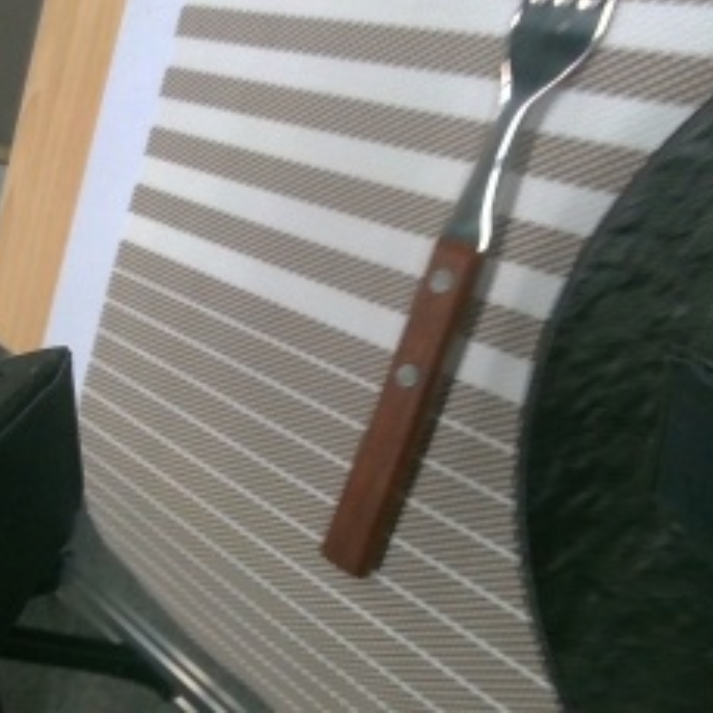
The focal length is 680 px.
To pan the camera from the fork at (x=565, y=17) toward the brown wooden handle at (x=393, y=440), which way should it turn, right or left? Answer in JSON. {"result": "left"}
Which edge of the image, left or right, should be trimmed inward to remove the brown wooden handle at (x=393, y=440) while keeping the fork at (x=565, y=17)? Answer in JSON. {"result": "left"}
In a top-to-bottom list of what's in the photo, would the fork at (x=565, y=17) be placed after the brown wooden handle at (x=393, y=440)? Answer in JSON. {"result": "no"}
